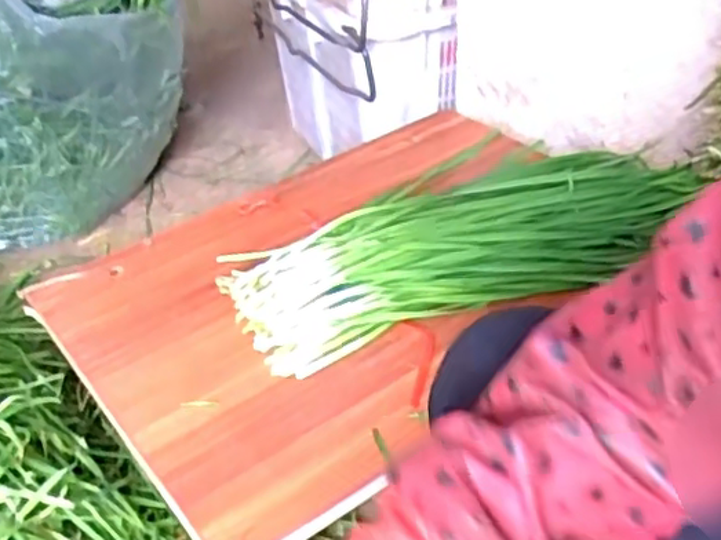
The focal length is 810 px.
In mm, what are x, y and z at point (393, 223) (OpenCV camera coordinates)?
(28, -39, 697)

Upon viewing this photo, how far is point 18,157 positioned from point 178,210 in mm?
286

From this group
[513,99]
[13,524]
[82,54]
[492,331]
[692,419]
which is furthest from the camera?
[82,54]

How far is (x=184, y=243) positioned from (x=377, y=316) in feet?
0.77

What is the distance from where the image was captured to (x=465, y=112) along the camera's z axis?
1059 millimetres

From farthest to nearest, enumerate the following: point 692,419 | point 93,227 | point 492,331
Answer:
point 93,227 > point 492,331 > point 692,419

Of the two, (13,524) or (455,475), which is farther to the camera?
(13,524)

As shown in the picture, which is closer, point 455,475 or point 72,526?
point 455,475

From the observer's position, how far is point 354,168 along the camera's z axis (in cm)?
89.4

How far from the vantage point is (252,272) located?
68.2 cm

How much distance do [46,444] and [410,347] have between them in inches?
15.48

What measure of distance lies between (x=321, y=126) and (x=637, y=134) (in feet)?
1.86

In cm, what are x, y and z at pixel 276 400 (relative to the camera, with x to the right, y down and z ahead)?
(-6.6, 10.2, 63.4)

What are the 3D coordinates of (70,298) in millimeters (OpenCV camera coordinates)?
(-266, 26, 734)

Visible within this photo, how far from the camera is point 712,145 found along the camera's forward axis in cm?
78.5

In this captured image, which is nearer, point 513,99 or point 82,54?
point 513,99

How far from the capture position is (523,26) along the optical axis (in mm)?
885

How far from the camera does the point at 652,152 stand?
33.96 inches

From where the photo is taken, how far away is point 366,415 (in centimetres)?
62.1

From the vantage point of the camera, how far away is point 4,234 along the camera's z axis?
1254 millimetres

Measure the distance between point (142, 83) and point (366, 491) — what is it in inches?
35.11

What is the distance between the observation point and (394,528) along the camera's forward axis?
346 mm

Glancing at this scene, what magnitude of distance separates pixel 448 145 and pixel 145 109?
544mm
